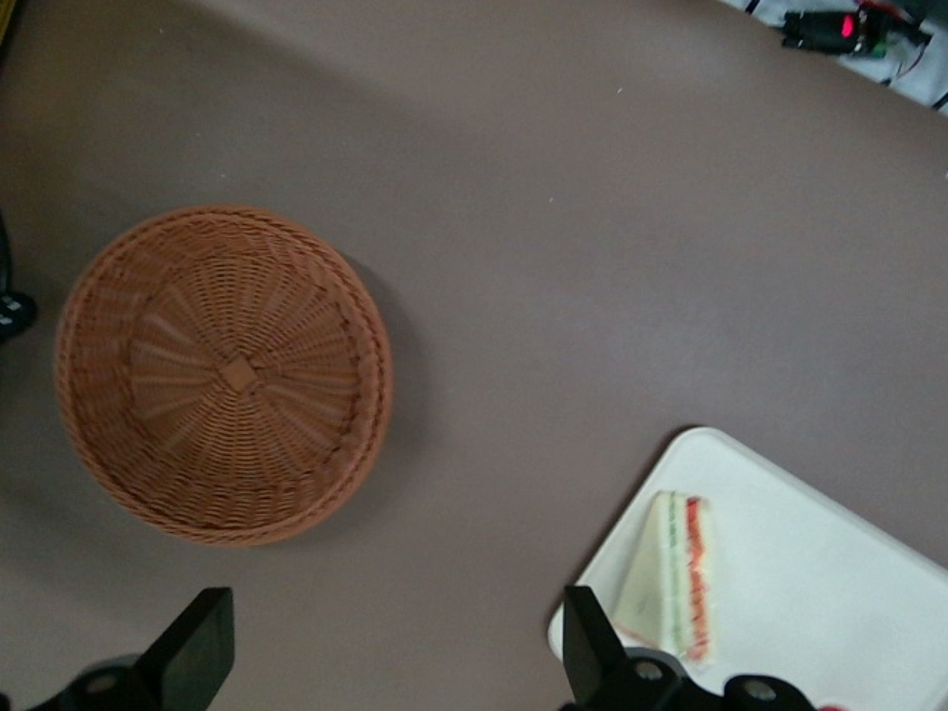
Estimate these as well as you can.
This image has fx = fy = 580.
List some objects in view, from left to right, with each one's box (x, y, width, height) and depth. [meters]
- brown wicker basket: [56, 206, 337, 339]; 0.520 m
- white cutting board: [576, 428, 372, 283]; 0.542 m

